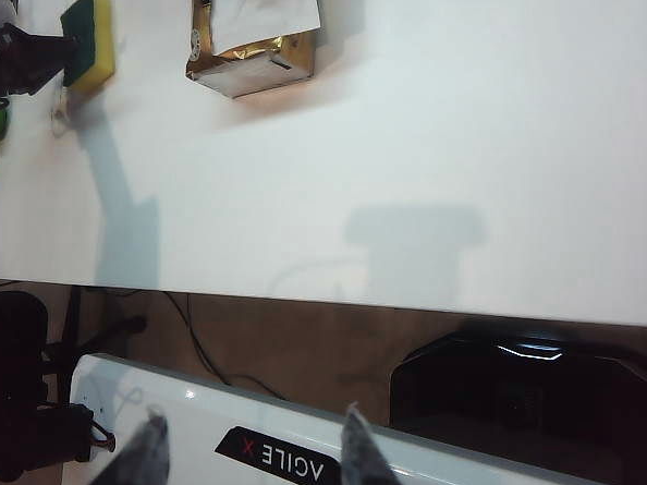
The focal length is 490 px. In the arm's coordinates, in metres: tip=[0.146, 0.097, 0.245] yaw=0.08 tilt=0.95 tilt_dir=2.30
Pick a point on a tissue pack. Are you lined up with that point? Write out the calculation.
Tissue pack: at (278, 61)
Going straight down, the gripper lands at: (566, 346)
Error right in the image ~ -0.173 m
Error up in the image ~ 0.196 m
Image right, in the arm's axes = (cos(yaw), sin(yaw)) = (cos(0.08), sin(0.08)) = (0.997, 0.080)
Image up, in the arm's axes = (-sin(yaw), cos(yaw)) = (-0.080, 0.997)
Move = error right * image right + error up * image up = -0.173 * (0.997, 0.080) + 0.196 * (-0.080, 0.997) = (-0.188, 0.182) m
Target = tip + move = (0.146, 0.097) + (-0.188, 0.182) = (-0.042, 0.279) m
Length of the move = sqrt((-0.188)**2 + 0.182**2) = 0.262 m
Lined up (within 0.02 m)? 0.262 >= 0.02, so no
